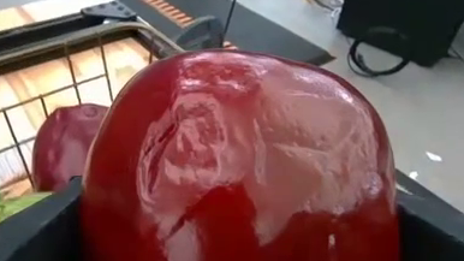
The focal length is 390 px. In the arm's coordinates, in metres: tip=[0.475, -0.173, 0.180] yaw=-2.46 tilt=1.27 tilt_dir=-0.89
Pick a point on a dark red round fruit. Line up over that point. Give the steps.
Dark red round fruit: at (238, 189)
Spot straight below the gripper: (231, 191)
Gap right in the picture ≈ -0.003 m
Gap up in the picture ≈ -0.029 m
Picture right, in the arm's axes = (cos(yaw), sin(yaw)) = (cos(-2.46), sin(-2.46)) = (-0.777, -0.630)
Picture up, in the arm's axes = (-sin(yaw), cos(yaw)) = (0.630, -0.777)
Move = gap right × picture right + gap up × picture up = -0.003 × (-0.777, -0.630) + (-0.029) × (0.630, -0.777) = (-0.016, 0.024) m
Goal = tip + move = (0.475, -0.173) + (-0.016, 0.024) = (0.459, -0.149) m
Length of the move = √((-0.016)² + 0.024²) = 0.029 m
Lined up already (within 0.02 m)? 0.029 ≥ 0.02, so no
